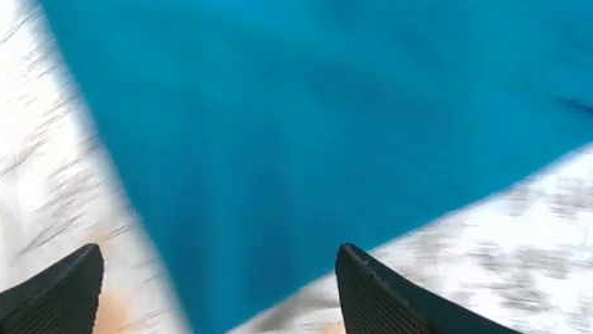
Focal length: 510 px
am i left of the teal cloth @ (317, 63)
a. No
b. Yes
b.
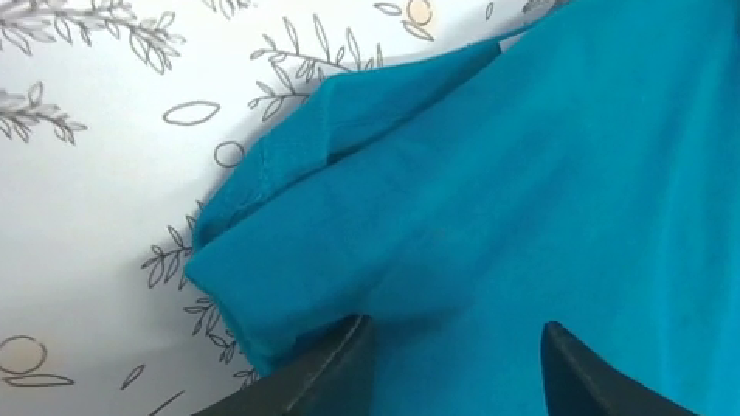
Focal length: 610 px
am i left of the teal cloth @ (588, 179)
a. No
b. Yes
b.
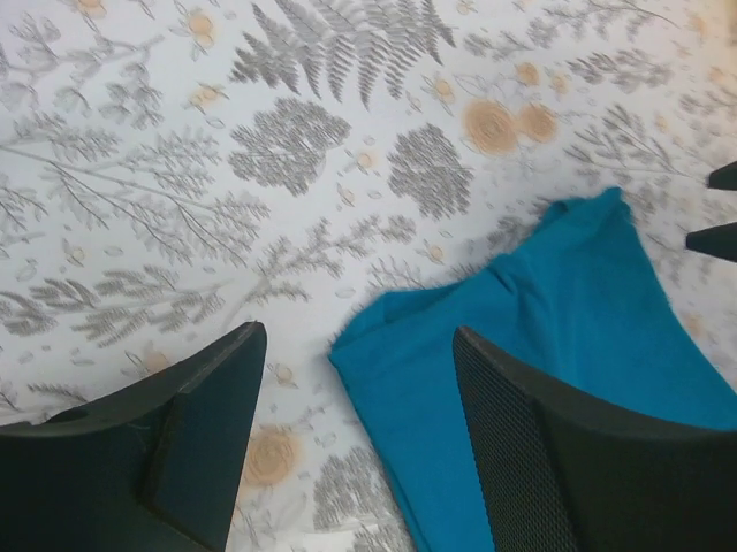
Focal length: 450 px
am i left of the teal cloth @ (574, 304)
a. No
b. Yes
b.
